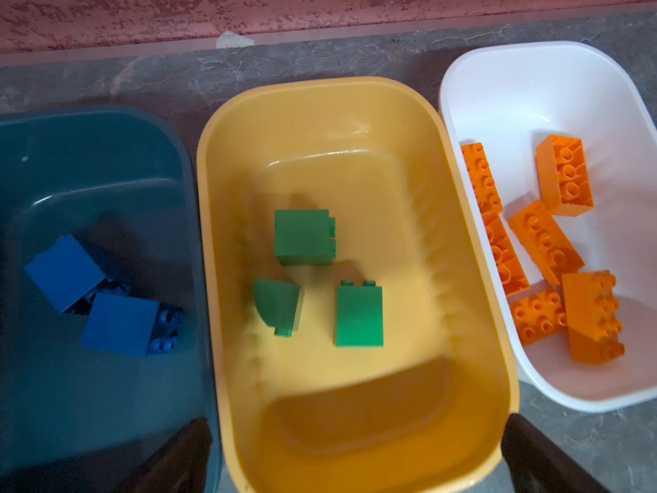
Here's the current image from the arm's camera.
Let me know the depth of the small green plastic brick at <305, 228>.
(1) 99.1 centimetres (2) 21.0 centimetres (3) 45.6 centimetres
2
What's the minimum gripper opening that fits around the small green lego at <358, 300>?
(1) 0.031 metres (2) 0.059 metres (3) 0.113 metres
1
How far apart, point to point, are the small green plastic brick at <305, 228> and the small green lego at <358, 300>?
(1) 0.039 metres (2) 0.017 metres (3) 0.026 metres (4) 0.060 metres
4
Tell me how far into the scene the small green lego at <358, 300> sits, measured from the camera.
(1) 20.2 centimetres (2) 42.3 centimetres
1
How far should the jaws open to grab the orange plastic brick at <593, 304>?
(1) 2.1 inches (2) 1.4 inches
2
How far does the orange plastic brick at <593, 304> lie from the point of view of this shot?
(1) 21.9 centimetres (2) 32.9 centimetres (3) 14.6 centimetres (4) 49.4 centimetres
1
